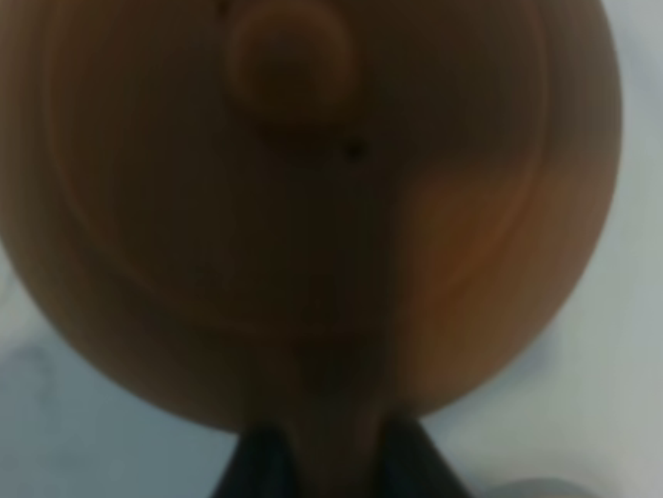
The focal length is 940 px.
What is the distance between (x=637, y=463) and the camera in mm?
289

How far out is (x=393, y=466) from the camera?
10.2 cm

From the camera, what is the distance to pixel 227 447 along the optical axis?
21.0 centimetres

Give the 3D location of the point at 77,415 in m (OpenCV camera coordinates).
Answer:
(-0.051, 0.034, 0.190)

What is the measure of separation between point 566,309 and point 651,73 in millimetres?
73

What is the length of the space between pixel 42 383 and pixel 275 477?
0.099 metres

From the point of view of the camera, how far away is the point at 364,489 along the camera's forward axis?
11.0 cm

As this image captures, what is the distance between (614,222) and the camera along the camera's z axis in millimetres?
273

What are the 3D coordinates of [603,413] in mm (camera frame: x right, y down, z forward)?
(78, 47, 278)

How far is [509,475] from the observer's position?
25.9 centimetres

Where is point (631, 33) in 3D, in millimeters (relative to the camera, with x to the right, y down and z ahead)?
(84, -61, 268)

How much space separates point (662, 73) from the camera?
0.908 feet

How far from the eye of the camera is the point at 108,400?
0.633 ft

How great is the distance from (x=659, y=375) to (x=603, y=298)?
3.6cm

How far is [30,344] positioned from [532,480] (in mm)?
147

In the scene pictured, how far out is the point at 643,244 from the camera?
0.281 m
